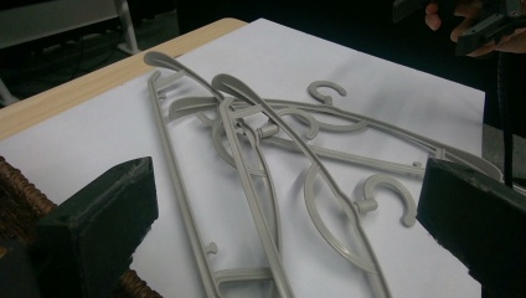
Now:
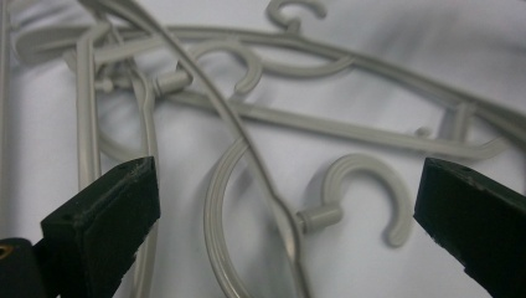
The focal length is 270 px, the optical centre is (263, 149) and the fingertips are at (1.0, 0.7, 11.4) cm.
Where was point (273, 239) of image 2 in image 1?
[339, 219]
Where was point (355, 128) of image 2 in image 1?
[376, 160]
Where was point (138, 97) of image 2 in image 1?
[250, 139]
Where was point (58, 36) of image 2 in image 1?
[191, 102]
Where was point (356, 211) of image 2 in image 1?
[382, 207]
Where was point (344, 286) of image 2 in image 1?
[382, 245]
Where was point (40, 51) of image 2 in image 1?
[178, 111]
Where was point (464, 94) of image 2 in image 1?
[438, 144]
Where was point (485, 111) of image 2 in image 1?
[450, 153]
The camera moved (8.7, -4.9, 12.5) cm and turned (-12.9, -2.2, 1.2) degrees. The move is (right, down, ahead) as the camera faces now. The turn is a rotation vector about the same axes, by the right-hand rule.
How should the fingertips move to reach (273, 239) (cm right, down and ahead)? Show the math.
In image 1: (339, 219)
Lens distortion: small
Without the rotation = (339, 219) rotated by (12.9, 2.2, -1.2) degrees = (349, 155)
Parallax in y = 155 - 239 = -84 px
Pixels from centre = 155 - 149 = 6 px
Depth = (focal length · move down - pixels from centre · move ahead) / parallax = (270 · (-4.9) - 6 · 12.5) / (-84) = (-1323 - 75) / (-84) = -1398 / (-84) = 16.6 cm
Right of the camera = (x - centre x) · depth / focal length = (273 - 263) · 16.6 / 270 = 0.6 cm
Down from the camera = (y - centre y) · depth / focal length = (239 - 149) · 16.6 / 270 = 5.5 cm
Offset = (right, down, depth) - fingertips = (0.6, 5.5, 16.6) - (1.0, 0.7, 11.4) = (-0.4, 4.8, 5.2) cm
Would the fingertips close on that exact spot? no
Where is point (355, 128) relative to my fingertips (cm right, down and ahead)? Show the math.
In image 1: (376, 160)
Lens distortion: small
Without the rotation = (376, 160) rotated by (12.9, 2.2, -1.2) degrees = (390, 96)
Parallax in x = 390 - 355 = 35 px
Pixels from centre = 390 - 263 = 127 px
Depth = (focal length · move right - pixels from centre · move ahead) / parallax = (270 · 8.7 - 127 · 12.5) / 35 = (2349 - 1587.5) / 35 = 761.5 / 35 = 21.8 cm
Right of the camera = (x - centre x) · depth / focal length = (355 - 263) · 21.8 / 270 = 7.4 cm
Down from the camera = (y - centre y) · depth / focal length = (128 - 149) · 21.8 / 270 = -1.7 cm
Offset = (right, down, depth) - fingertips = (7.4, -1.7, 21.8) - (1.0, 0.7, 11.4) = (6.4, -2.4, 10.4) cm
Would the fingertips close on that exact spot? no
